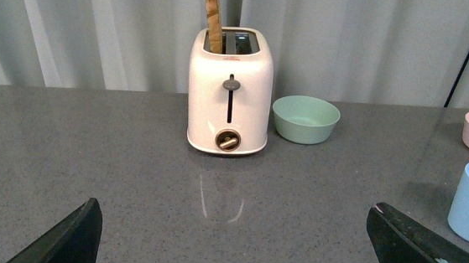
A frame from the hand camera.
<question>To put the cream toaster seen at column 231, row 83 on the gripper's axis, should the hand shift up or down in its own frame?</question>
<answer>Down</answer>
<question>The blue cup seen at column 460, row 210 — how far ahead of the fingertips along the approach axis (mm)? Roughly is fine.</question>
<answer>Around 233 millimetres</answer>
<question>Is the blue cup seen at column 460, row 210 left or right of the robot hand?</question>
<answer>Right</answer>
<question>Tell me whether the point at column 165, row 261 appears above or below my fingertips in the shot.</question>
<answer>Below</answer>
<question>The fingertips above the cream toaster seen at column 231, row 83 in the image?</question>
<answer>No</answer>
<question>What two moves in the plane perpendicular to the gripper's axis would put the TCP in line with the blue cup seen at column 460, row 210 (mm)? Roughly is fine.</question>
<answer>Right by 309 millimetres and down by 208 millimetres</answer>
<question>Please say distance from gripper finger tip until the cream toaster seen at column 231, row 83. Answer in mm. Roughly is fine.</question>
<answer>Around 371 millimetres</answer>
